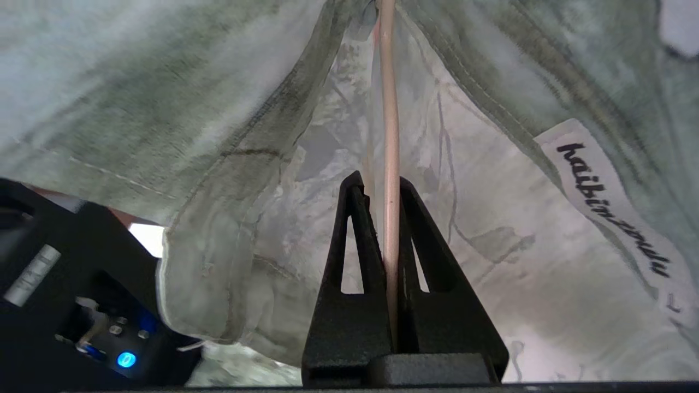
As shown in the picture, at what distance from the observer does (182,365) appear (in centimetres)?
40.3

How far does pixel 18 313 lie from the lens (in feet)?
0.778

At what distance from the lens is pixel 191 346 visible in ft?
1.326

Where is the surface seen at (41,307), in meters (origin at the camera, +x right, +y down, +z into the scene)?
(-0.223, 0.080, 0.252)

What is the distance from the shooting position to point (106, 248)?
307 mm

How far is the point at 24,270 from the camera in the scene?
0.792ft

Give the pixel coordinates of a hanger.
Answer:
(388, 136)

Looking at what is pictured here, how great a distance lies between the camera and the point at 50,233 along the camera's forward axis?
0.850 feet

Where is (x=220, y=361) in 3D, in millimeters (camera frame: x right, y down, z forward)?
(-144, 183, 389)

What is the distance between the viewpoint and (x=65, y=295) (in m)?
0.269

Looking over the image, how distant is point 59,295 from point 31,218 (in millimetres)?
61

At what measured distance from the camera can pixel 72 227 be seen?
10.83 inches

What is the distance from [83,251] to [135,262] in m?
0.061

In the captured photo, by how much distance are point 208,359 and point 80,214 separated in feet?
0.714
